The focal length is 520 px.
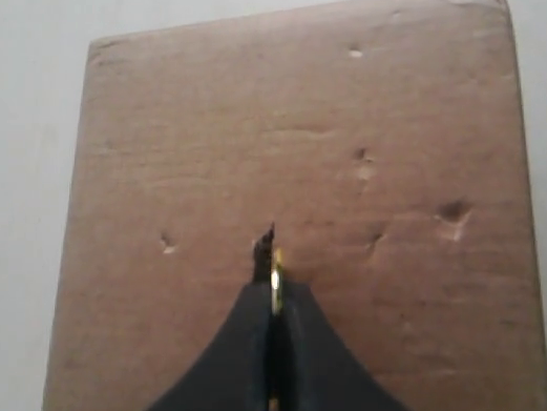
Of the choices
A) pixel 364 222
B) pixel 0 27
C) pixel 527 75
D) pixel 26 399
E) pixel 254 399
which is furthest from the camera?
pixel 0 27

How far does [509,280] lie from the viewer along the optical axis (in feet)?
0.394

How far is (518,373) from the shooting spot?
11.6 centimetres

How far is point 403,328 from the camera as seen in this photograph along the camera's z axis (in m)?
0.126

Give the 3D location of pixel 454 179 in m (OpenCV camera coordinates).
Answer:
(0.045, -0.007, 0.128)

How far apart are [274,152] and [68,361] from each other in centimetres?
8.5

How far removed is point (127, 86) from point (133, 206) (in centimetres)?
4.0

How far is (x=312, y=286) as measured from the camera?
135mm

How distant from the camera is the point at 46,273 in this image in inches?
11.43

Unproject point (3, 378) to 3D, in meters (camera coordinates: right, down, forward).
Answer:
(-0.145, 0.093, 0.285)

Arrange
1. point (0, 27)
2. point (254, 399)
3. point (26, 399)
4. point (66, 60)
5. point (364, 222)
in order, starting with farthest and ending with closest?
point (0, 27) > point (66, 60) > point (26, 399) > point (364, 222) > point (254, 399)

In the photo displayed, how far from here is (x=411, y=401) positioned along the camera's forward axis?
4.80 inches

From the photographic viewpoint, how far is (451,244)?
4.95 inches

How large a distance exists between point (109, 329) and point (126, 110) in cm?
6.7

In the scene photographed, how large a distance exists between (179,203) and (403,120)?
0.068 metres

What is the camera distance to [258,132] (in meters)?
0.149

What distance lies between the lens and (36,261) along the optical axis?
11.58 inches

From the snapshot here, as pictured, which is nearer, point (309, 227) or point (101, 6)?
point (309, 227)

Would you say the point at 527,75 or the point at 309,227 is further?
the point at 527,75

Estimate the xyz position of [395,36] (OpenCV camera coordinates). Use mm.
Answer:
(34, -47, 141)

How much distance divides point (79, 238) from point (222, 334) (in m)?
0.087

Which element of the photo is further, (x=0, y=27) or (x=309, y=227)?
(x=0, y=27)

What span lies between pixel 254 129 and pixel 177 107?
1.08 inches
